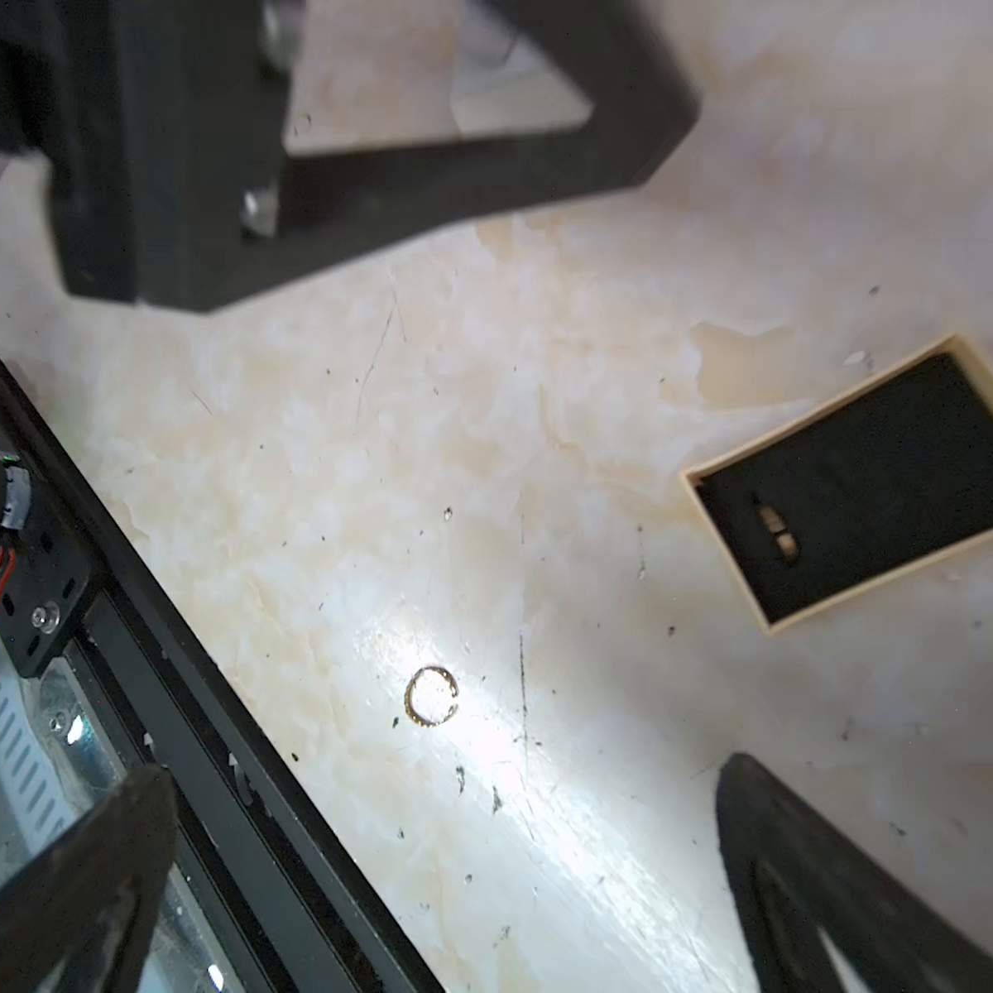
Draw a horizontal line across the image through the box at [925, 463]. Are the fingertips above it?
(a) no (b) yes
(a)
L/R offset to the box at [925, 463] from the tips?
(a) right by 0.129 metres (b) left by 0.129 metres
(a)
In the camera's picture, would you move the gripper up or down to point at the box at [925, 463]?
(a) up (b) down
(a)
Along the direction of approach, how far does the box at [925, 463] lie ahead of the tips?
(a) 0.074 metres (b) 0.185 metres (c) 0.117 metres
(a)
